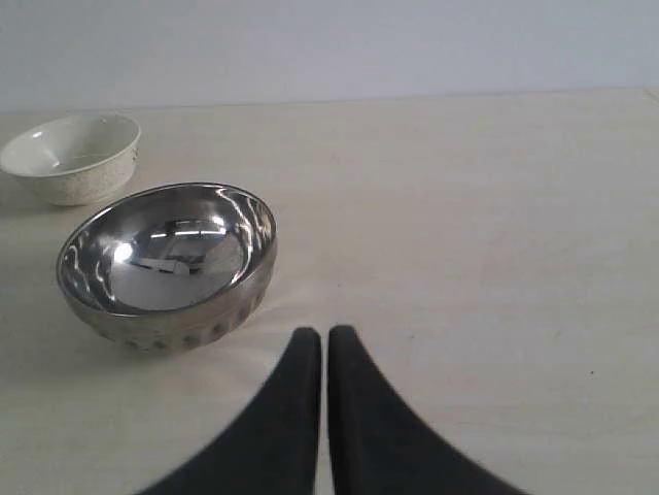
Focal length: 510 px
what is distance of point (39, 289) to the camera ~39.0 centimeters
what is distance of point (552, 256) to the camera ~39.7 centimeters
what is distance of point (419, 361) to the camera ~32.0 centimeters
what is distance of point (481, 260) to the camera ~39.7 centimeters
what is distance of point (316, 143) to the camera ~57.1 centimeters
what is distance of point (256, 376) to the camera ~31.6 centimeters
